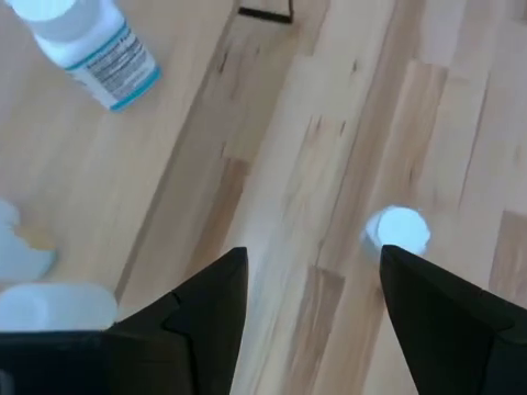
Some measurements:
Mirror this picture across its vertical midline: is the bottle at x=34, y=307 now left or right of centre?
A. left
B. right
B.
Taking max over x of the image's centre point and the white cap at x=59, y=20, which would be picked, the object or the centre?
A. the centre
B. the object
A.
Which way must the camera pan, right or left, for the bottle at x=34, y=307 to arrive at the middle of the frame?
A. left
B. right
A.
